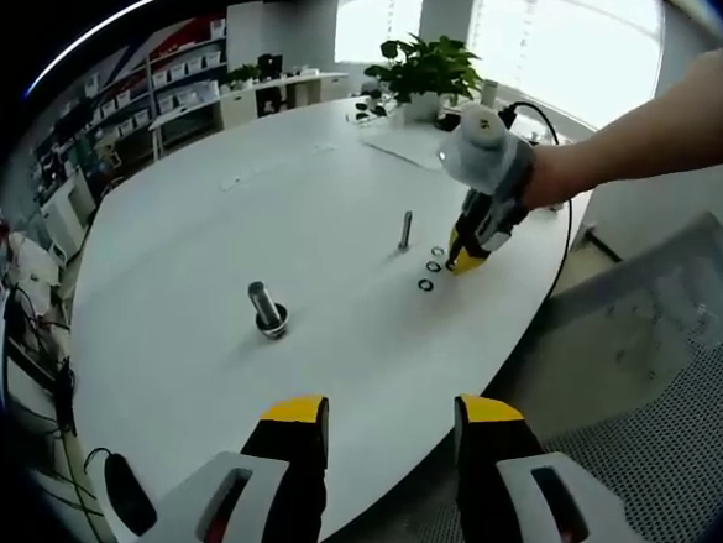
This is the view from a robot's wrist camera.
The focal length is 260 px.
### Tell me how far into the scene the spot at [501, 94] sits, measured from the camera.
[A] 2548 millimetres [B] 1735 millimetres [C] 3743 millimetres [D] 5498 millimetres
B

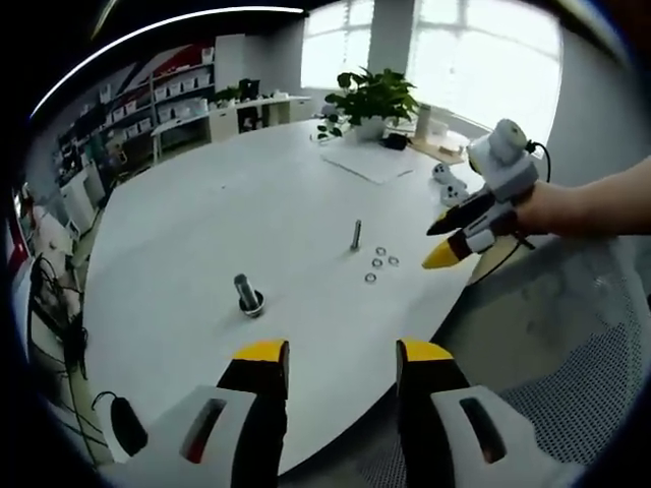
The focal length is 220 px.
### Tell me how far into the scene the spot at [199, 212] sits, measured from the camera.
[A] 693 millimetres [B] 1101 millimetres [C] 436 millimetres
C

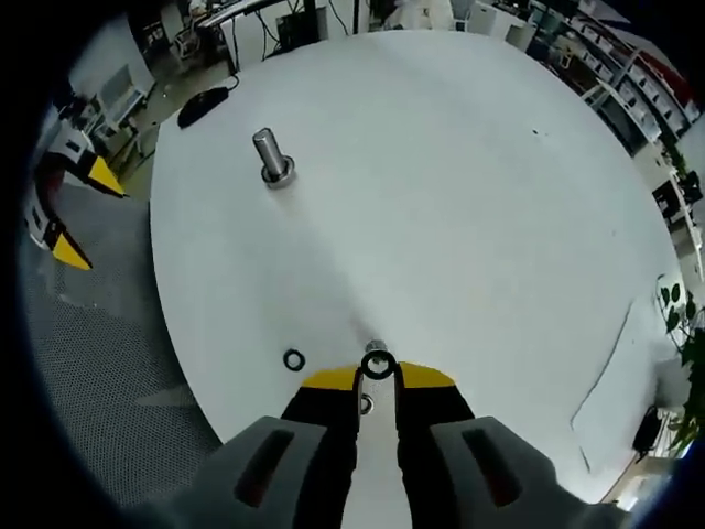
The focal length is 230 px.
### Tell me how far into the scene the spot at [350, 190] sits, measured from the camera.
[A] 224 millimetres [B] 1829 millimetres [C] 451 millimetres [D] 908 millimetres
A

